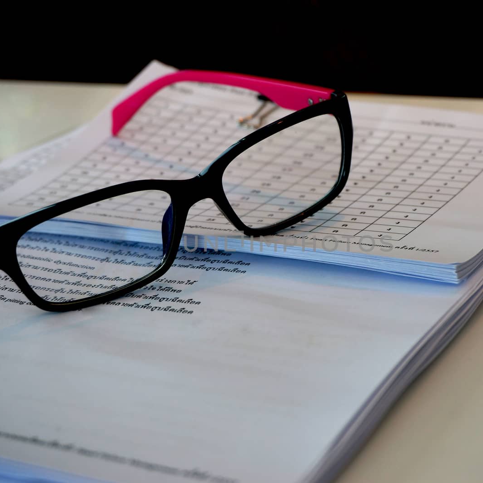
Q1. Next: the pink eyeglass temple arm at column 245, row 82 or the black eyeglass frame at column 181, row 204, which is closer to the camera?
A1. the black eyeglass frame

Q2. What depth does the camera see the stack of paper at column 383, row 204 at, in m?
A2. 0.34 meters

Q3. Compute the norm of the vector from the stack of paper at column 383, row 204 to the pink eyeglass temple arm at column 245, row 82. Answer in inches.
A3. 4 inches

